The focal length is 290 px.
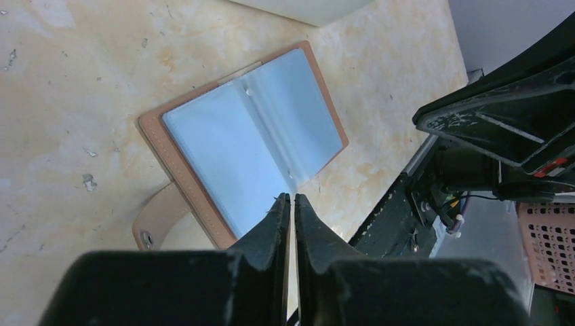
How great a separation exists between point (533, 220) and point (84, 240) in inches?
33.08

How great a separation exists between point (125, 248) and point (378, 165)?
25.5 centimetres

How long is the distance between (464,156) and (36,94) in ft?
1.373

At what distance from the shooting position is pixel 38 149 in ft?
0.452

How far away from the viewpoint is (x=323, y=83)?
267mm

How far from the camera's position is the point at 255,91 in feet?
0.696

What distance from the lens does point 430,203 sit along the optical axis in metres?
0.381

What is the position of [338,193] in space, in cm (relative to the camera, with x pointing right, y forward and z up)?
(4.3, 27.9, -2.9)

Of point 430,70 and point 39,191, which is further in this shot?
point 430,70

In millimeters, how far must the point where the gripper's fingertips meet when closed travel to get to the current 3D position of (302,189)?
100

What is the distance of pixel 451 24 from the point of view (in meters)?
0.507

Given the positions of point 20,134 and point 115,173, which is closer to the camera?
point 20,134

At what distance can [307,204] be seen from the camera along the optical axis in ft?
0.417

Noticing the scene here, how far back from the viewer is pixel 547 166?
0.632ft

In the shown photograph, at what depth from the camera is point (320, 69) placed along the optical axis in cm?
27.4

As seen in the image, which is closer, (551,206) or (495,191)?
(495,191)

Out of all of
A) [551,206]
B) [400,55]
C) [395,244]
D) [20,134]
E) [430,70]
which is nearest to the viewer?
[20,134]

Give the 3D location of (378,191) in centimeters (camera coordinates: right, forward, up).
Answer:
(9.6, 32.4, -3.2)

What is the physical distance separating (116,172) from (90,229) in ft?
0.103

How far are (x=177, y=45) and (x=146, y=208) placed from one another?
0.338ft

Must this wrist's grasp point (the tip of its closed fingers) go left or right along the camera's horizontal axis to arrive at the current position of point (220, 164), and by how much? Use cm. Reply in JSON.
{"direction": "left", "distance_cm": 4.7}

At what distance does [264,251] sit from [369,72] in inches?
11.61

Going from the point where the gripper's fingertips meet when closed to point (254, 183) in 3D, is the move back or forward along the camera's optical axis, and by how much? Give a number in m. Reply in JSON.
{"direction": "forward", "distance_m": 0.057}

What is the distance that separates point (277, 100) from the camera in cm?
22.5

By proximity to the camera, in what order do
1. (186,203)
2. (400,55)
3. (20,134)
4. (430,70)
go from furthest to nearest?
(430,70)
(400,55)
(186,203)
(20,134)

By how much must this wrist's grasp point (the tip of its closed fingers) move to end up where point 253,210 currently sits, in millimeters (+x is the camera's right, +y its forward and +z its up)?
(-27, 54, -14)

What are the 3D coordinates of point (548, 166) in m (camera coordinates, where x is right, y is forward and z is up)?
(0.171, 0.193, -0.002)
